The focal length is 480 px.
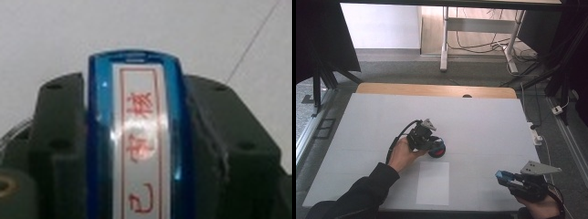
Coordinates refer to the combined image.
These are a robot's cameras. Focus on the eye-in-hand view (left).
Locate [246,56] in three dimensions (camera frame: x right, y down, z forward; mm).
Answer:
(37, -19, 188)

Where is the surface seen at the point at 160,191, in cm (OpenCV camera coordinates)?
(0.3, 1.7, 10.1)

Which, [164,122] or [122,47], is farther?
[122,47]

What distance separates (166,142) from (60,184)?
0.091 feet

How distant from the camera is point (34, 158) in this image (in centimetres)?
8.5

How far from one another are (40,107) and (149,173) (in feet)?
0.089

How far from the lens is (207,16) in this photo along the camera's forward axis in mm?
193

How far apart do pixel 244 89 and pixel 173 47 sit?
0.099 feet

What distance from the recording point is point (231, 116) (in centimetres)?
10.0

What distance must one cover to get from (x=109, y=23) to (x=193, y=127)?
0.089 m

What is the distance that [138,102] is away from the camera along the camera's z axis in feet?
0.350

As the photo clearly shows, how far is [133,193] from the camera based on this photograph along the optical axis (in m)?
0.100

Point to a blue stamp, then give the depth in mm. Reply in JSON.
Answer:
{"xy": [140, 169], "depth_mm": 101}

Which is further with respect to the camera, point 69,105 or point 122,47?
point 122,47

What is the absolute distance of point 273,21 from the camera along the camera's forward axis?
7.80 inches

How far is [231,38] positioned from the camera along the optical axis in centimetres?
19.0

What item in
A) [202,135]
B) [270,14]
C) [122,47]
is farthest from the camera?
[270,14]

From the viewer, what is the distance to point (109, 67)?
0.112 meters
